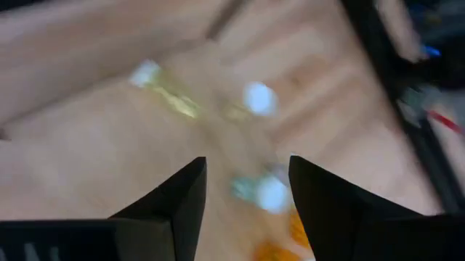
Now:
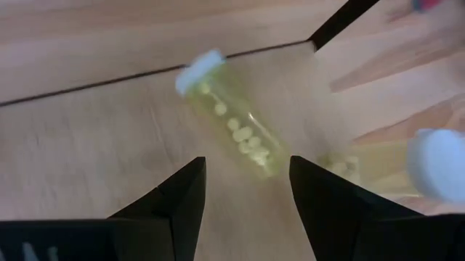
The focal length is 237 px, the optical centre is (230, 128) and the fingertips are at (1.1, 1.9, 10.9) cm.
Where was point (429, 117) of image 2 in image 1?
[303, 69]
